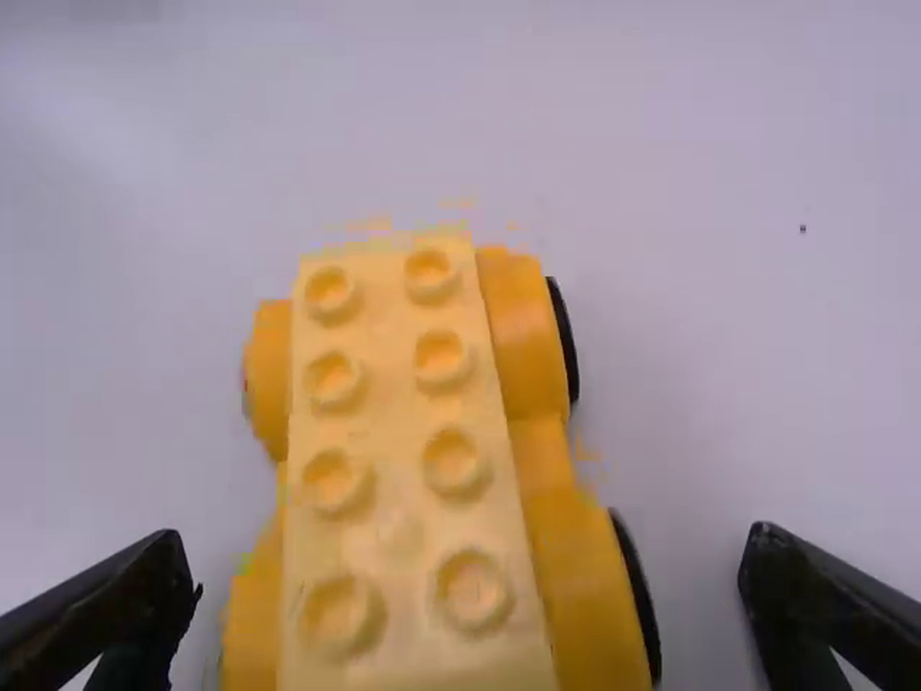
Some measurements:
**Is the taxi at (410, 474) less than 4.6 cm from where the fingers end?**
yes

